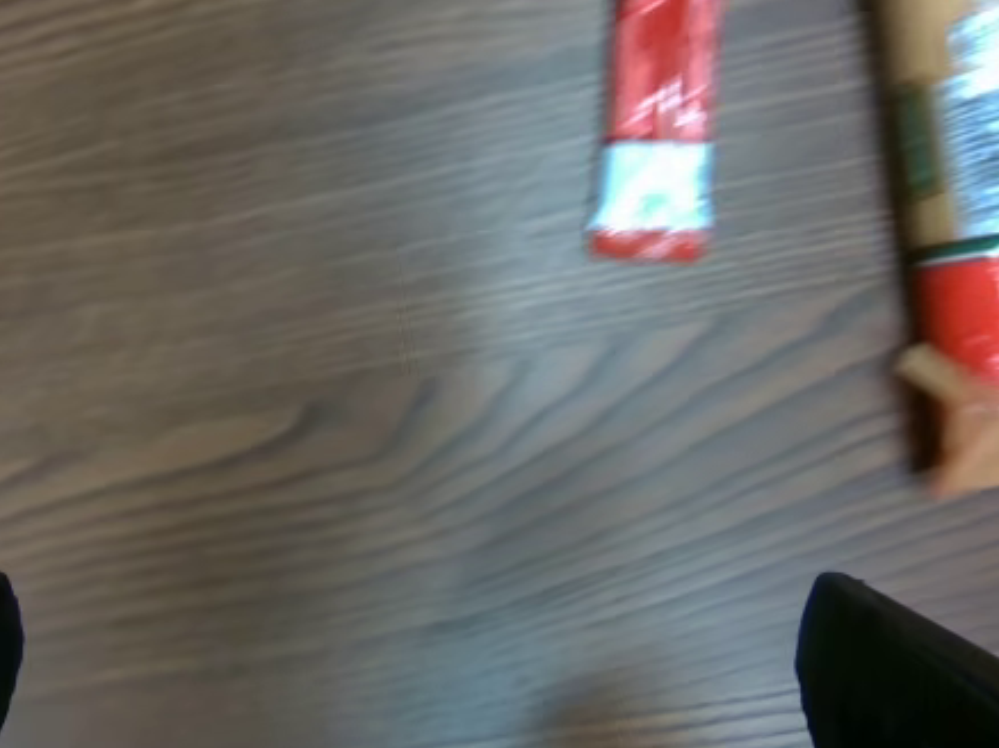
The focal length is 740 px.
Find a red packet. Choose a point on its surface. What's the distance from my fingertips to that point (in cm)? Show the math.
Where the fingertips would meet: at (392, 612), depth ≈ 9.5 cm
Red packet: at (653, 220), depth ≈ 22.1 cm
Ahead = object depth - fingertip depth = 22.1 - 9.5 = 12.6 cm
Right of the fingertips ≈ 7.7 cm
Down from the fingertips ≈ -7.3 cm
Straight-line distance = √(ahead² + right² + down²) = √(12.6² + 7.7² + (-7.3)²) = 16.5 cm
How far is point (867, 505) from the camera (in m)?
0.228
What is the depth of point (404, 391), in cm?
23.6
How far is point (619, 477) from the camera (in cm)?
23.3
